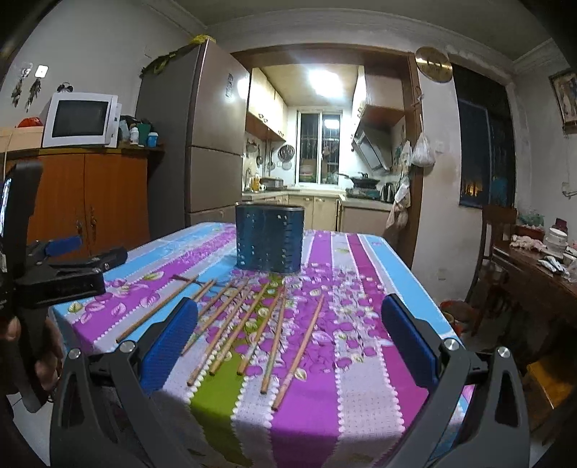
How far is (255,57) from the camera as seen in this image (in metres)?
1.444

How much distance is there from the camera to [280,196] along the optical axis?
117.08 inches

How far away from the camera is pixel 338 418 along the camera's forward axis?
0.147 meters

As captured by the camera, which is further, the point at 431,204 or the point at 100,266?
the point at 431,204

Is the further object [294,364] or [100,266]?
[294,364]

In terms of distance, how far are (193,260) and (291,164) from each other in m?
3.429

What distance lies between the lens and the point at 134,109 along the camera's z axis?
105.3 cm

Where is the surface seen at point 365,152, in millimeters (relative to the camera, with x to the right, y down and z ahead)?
(1008, -1142, 2655)

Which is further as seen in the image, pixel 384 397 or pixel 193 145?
pixel 193 145

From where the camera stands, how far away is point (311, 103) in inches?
127.86

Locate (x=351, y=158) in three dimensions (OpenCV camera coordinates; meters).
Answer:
(1.034, -1.330, 3.447)

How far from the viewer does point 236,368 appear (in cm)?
20.9

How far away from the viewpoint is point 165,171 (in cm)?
105.2

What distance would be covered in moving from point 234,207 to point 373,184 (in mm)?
1602

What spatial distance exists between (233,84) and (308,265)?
131.6 cm

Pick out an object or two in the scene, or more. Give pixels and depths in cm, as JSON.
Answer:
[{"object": "chopsticks", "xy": [241, 329], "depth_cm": 27.8}, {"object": "holder", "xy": [269, 238], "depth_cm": 44.7}]

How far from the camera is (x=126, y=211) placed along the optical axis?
0.874 metres

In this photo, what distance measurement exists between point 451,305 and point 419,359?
1840 mm
